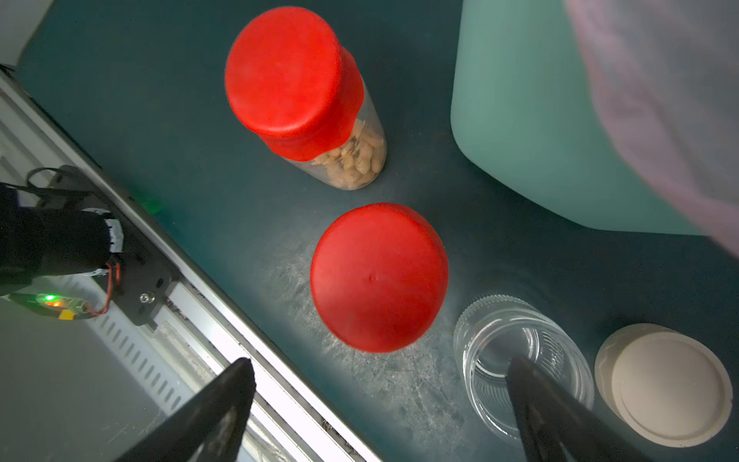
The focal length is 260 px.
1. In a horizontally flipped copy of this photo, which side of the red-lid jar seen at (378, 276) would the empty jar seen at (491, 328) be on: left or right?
left
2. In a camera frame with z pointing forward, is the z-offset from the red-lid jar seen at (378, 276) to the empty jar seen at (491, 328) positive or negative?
positive
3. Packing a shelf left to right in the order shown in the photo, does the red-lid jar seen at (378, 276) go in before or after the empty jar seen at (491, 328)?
before
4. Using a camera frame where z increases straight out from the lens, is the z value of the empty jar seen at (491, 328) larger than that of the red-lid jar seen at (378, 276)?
yes
